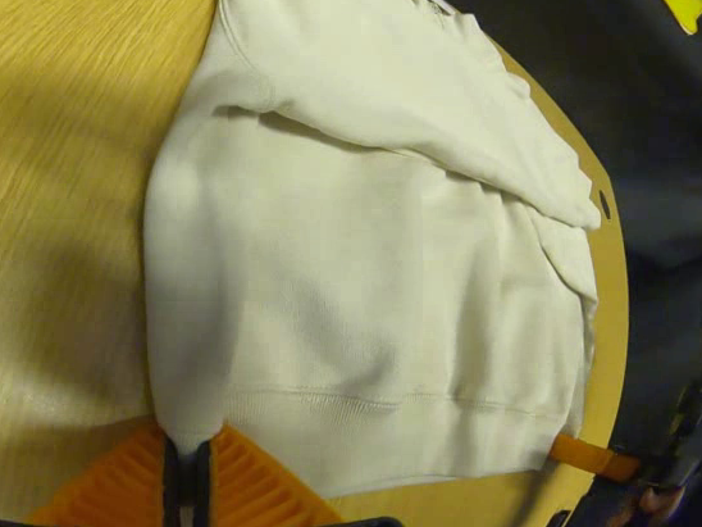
- nearer to lens (the spot at (164, 385) / the cream sweatshirt seen at (363, 276)): the spot at (164, 385)
- which farther the spot at (173, 127) or the spot at (24, 444): the spot at (173, 127)
- the spot at (293, 245) camera depth: 16.2 centimetres
- the spot at (140, 422) depth estimate: 11.8 centimetres
- point-to-point distance the spot at (293, 245)–the cream sweatshirt seen at (363, 276): 3.5 centimetres
- the spot at (186, 123) depth value: 14.2 centimetres
- distance from camera to the spot at (405, 109): 22.5 centimetres
- estimated 3D distance, the spot at (405, 109) to the spot at (164, 385): 20.4 centimetres
